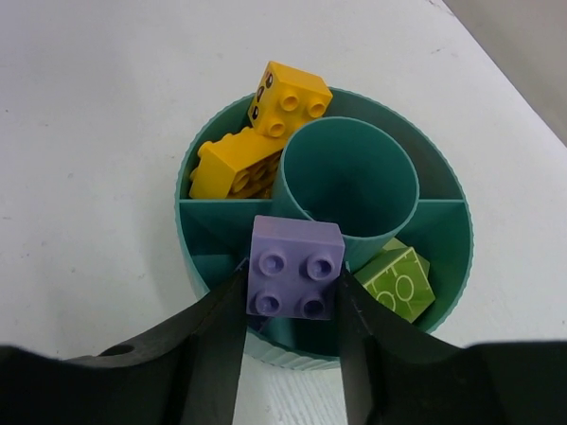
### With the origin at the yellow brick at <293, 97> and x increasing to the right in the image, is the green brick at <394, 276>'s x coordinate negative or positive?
positive

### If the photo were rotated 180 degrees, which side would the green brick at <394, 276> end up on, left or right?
left

